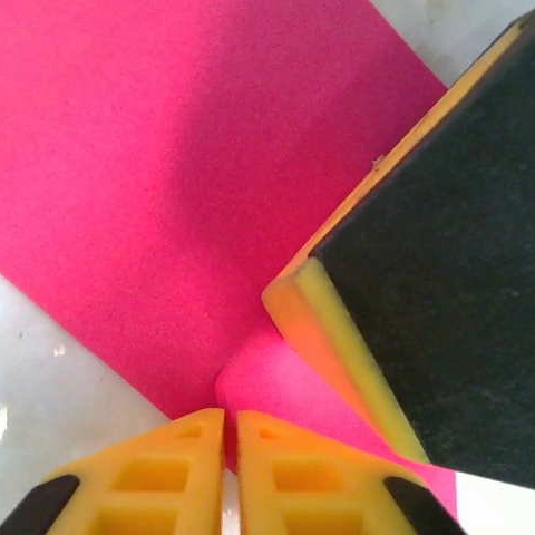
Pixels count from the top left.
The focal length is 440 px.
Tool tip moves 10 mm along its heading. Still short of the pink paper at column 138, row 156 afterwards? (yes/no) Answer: yes
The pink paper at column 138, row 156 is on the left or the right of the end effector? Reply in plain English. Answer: That's left.
